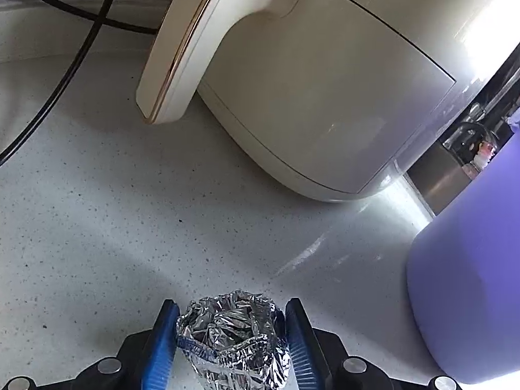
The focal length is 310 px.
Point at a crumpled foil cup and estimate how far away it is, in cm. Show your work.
Pixel: (233, 346)
Edges: (186, 358), (284, 336)
Size in pixels = √((284 − 186)² + (358 − 336)²) = 100 px
True size ≈ 3.7 cm
Depth = focal length × true size / size in pixels = 310 × 3.7 / 100 = 11.5 cm
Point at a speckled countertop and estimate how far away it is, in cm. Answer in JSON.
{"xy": [107, 228], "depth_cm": 15.5}
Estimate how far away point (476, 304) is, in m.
0.150
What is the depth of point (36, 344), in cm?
11.0
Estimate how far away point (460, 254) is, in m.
0.168
